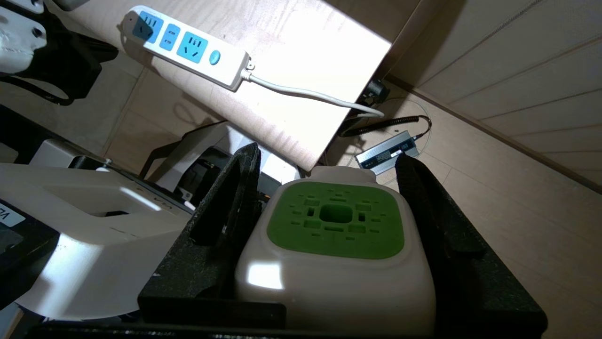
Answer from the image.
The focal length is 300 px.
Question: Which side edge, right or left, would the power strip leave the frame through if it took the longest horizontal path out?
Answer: Right

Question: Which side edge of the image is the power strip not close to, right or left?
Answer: Right

